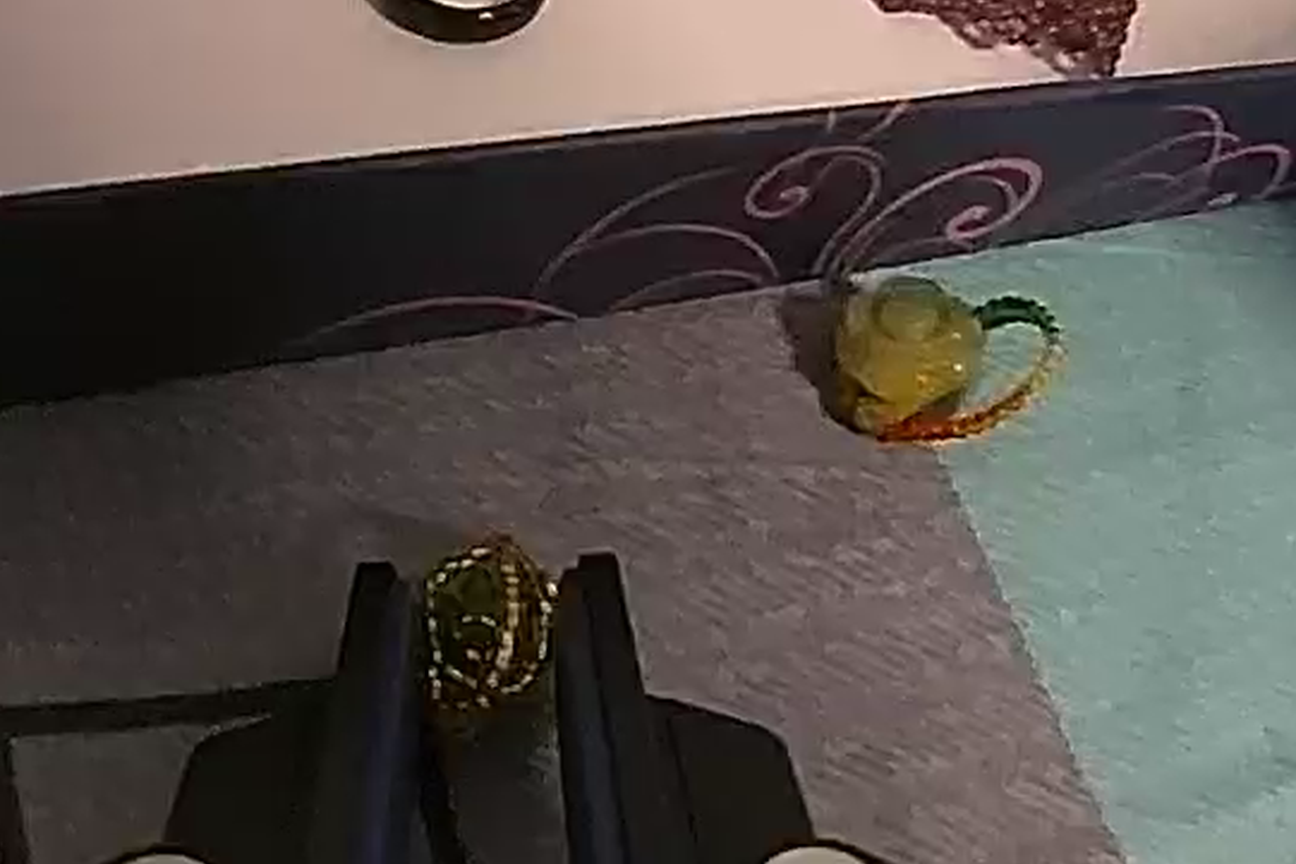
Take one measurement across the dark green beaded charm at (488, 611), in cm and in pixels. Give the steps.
Actual size: about 1.6 cm
Opposite edges: (488, 539), (488, 714)
Size in the image = 714 - 539 = 175 px
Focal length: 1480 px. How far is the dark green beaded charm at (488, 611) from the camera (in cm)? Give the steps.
Distance = focal length * actual size / size in the image = 1480 * 1.6 / 175 = 13.5 cm
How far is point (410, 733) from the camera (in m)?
0.103
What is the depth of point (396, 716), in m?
0.101
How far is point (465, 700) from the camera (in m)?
0.125
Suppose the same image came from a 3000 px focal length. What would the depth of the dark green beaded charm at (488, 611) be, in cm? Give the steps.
Distance = focal length * actual size / size in the image = 3000 * 1.6 / 175 = 27.4 cm
